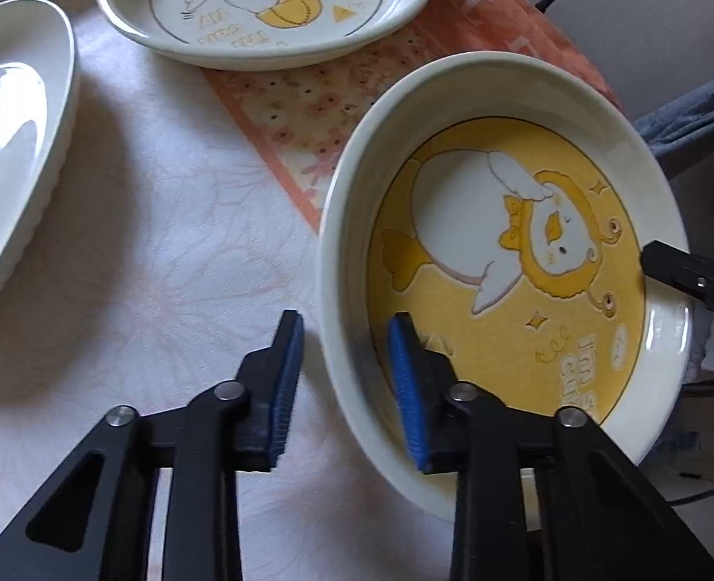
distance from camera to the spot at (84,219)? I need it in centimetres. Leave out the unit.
11.0
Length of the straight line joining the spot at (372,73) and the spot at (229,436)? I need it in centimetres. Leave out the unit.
14.9
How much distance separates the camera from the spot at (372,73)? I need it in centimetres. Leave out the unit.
14.2
